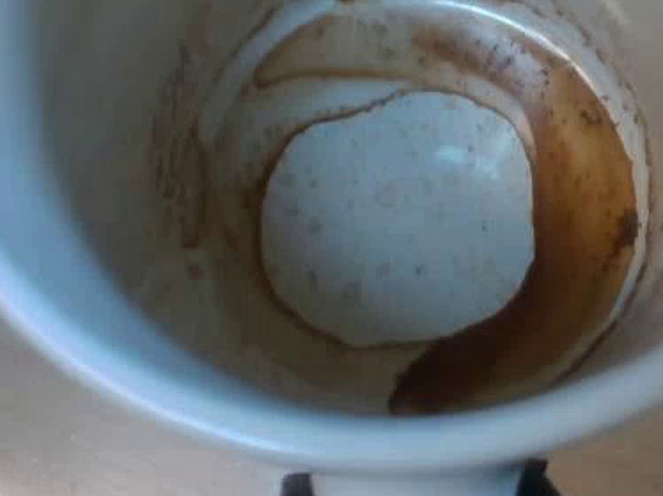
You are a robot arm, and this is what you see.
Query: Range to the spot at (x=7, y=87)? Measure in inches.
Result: 4.1 in
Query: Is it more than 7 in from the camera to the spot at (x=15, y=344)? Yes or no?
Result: yes
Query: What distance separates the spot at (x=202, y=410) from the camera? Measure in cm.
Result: 8.2 cm
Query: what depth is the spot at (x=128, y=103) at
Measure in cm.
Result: 13.1 cm
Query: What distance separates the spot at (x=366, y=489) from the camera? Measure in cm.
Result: 8.9 cm
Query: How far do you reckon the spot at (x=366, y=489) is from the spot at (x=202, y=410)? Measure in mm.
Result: 16 mm
